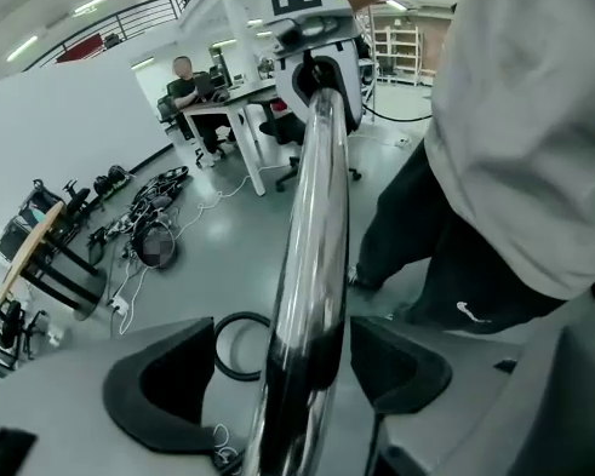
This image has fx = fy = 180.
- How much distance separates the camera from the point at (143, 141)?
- 253.5 cm
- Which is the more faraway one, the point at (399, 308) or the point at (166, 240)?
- The point at (166, 240)
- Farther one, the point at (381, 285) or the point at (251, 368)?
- The point at (381, 285)
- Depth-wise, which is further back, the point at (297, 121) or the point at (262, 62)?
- The point at (262, 62)
